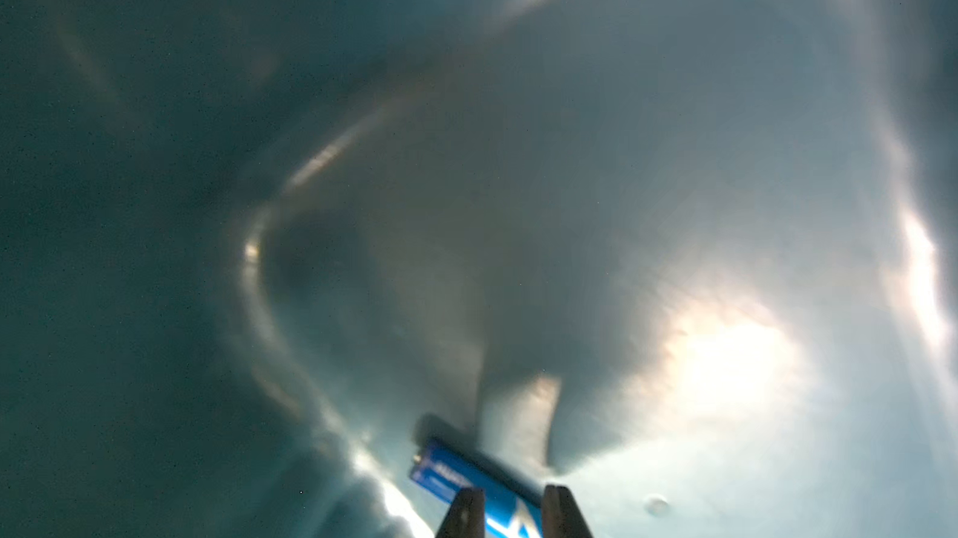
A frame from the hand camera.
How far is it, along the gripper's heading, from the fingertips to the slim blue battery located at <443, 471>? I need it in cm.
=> 1.0
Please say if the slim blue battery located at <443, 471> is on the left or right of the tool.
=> left
